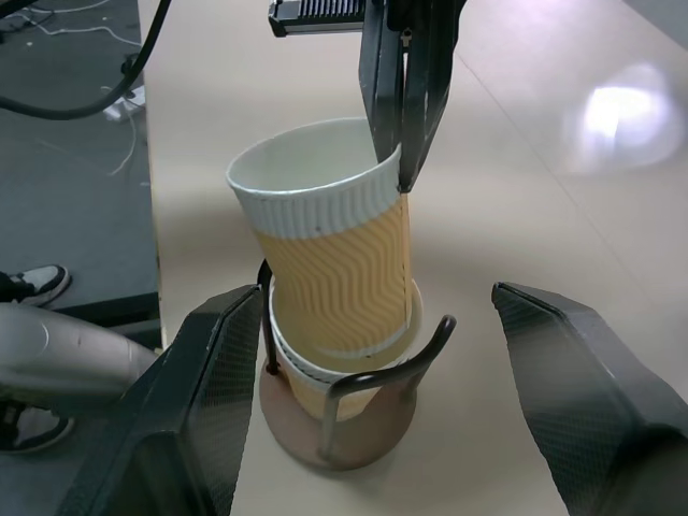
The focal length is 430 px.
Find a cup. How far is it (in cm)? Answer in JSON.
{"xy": [326, 209], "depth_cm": 13.8}
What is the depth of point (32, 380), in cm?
38.2
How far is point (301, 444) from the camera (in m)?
0.263
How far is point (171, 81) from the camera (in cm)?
46.4
